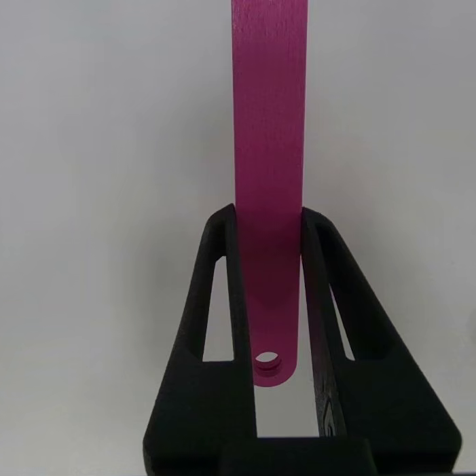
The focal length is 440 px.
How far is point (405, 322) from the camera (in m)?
0.18
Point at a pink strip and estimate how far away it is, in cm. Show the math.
Position in the image: (267, 290)
Endpoints: (235, 193), (301, 193)
Size in the image = 301 - 235 = 66 px
Actual size ~ 1.7 cm
Distance = focal length * actual size / size in the image = 440 * 1.7 / 66 = 11.3 cm
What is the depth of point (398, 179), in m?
0.19
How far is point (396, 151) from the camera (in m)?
0.19
